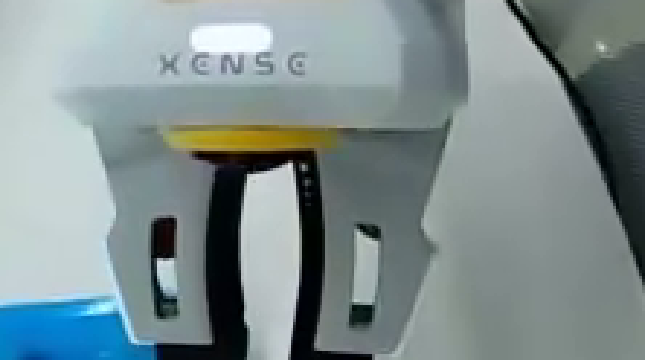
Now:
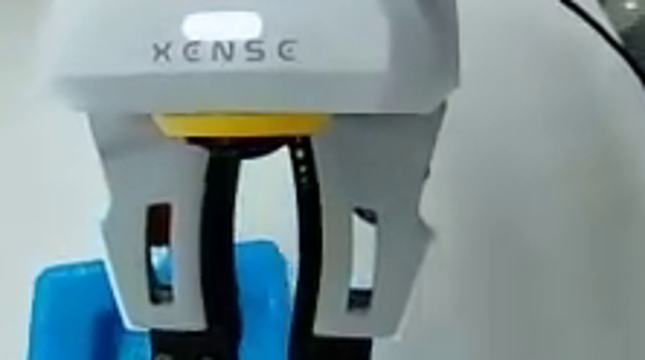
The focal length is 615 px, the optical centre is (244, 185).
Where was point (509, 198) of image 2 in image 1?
[439, 253]
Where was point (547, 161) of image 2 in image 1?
[481, 214]
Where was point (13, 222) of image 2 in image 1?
out of view
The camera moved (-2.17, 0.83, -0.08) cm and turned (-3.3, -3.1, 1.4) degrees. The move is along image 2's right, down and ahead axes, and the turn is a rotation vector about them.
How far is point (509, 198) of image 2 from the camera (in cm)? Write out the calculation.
Match in image 1: (439, 253)
Lens distortion: too large to triangulate
Depth ≈ 30.7 cm
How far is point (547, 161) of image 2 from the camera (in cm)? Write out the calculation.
Match in image 1: (481, 214)
Lens distortion: too large to triangulate
Depth ≈ 31.3 cm
